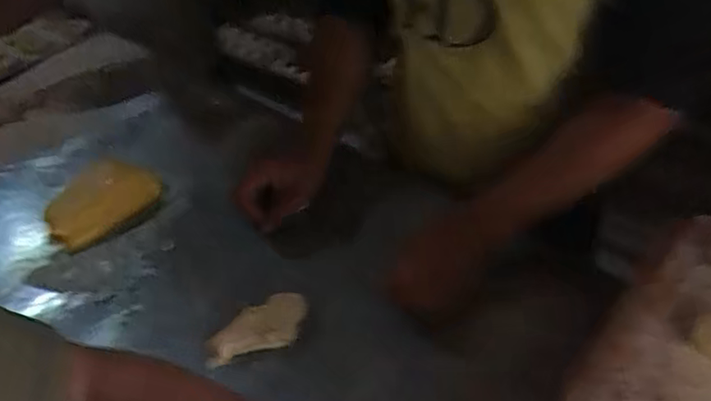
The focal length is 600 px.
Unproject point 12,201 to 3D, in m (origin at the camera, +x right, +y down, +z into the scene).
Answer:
(-0.523, 0.002, 0.923)

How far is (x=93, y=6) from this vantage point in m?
1.448

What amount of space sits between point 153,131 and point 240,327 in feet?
1.711

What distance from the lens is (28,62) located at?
4.265ft

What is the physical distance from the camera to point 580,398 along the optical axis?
0.463m

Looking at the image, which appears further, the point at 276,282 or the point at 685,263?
the point at 276,282

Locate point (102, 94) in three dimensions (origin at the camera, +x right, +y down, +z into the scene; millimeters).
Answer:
(-508, -213, 1213)

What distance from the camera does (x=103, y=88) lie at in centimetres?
121.8

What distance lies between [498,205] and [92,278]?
1.720 ft

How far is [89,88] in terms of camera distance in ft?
4.025

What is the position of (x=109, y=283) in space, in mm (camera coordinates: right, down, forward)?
(-299, 101, 736)

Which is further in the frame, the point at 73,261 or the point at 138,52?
the point at 138,52

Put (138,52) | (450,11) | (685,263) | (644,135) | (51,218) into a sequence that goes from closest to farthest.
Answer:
(685,263) < (644,135) < (450,11) < (51,218) < (138,52)

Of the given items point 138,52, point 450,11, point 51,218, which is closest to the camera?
point 450,11

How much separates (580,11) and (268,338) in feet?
1.601

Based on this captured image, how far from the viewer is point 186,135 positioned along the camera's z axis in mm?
974

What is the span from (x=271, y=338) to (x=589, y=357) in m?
0.314

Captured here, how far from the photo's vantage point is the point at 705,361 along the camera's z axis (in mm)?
469

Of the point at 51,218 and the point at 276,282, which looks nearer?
the point at 276,282

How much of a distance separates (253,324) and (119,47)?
3.348 feet

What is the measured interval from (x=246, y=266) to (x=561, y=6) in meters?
0.456

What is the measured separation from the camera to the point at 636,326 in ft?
1.625

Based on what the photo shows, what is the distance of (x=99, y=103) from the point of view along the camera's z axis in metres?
1.203
